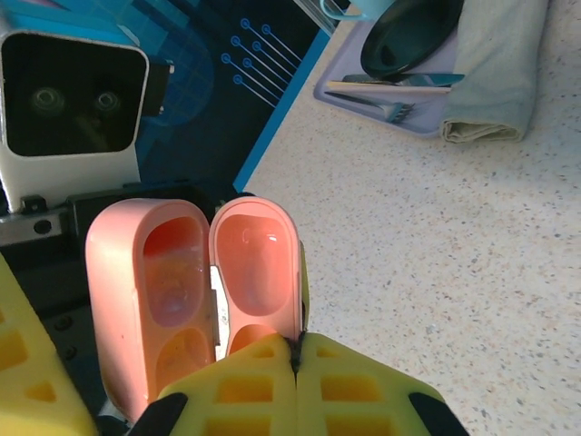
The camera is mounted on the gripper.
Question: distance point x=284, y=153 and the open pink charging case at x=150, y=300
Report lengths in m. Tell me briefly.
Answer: approx 0.554 m

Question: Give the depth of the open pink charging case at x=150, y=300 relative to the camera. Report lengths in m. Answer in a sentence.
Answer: I'd say 0.082 m.

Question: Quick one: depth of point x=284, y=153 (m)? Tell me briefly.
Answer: 0.619 m from the camera.

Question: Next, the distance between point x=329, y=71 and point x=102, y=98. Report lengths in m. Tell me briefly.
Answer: Looks like 0.546 m.

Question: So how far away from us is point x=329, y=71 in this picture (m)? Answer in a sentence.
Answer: I'd estimate 0.605 m.

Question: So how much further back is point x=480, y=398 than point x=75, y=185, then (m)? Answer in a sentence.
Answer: Depth difference is 0.123 m.

